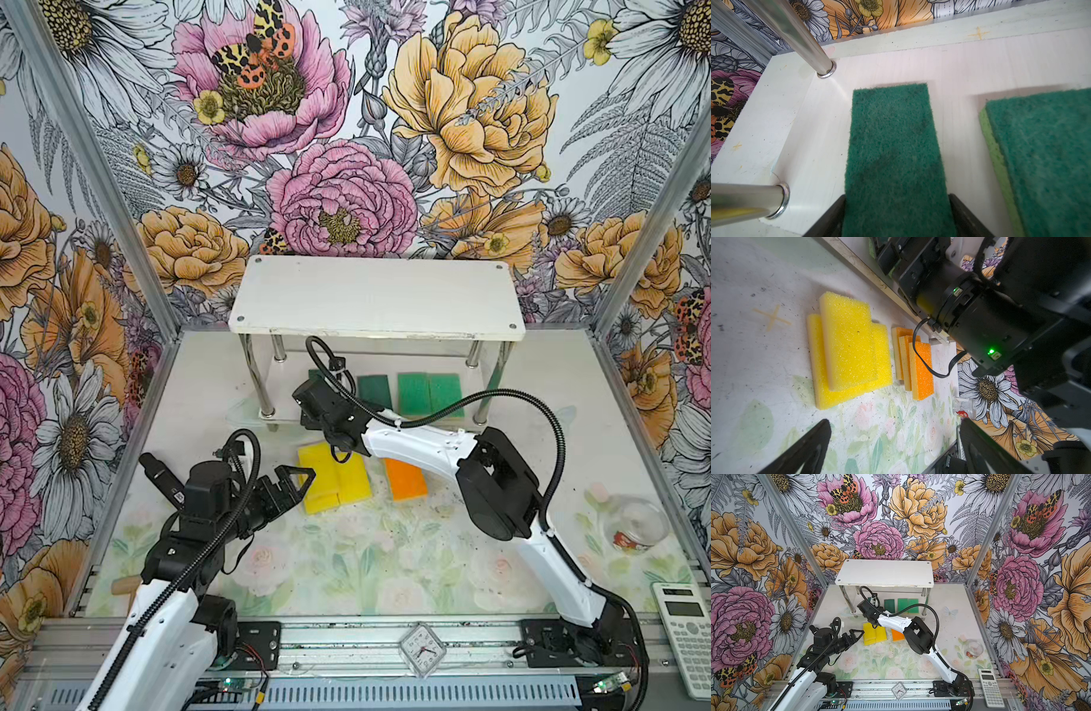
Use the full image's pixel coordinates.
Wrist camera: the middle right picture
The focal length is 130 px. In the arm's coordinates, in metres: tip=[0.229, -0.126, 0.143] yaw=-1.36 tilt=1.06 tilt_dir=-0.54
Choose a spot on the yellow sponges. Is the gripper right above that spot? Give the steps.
Yellow sponges: at (848, 344)
Spot straight below the gripper: (820, 409)
Error right in the picture ~ 0.012 m
Error up in the picture ~ 0.077 m
Picture right, in the arm's axes = (cos(yaw), sin(yaw)) = (cos(-1.36), sin(-1.36)) = (0.209, -0.978)
Picture up, in the arm's axes = (-sin(yaw), cos(yaw)) = (0.978, 0.209)
Move = error right * picture right + error up * picture up = 0.012 * (0.209, -0.978) + 0.077 * (0.978, 0.209) = (0.078, 0.004) m
New position = tip + move = (0.229, -0.126) + (0.078, 0.004) = (0.307, -0.122) m
Length of the move = sqrt(0.078**2 + 0.004**2) = 0.078 m
Lined up (within 0.02 m)? 0.078 >= 0.02, so no
